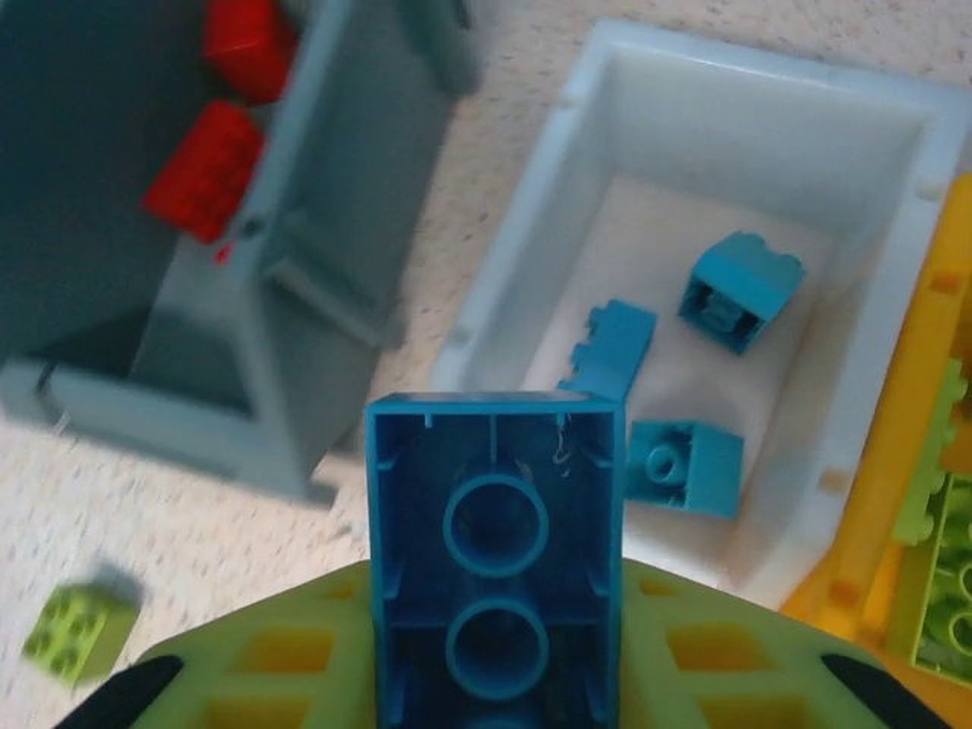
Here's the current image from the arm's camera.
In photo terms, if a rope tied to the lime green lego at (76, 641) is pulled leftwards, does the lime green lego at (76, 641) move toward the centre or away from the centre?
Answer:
away from the centre
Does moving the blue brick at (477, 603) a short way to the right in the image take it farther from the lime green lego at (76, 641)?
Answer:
yes
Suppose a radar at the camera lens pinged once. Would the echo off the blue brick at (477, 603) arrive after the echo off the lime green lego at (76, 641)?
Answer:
no
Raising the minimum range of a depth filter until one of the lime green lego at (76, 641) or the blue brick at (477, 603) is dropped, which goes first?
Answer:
the blue brick
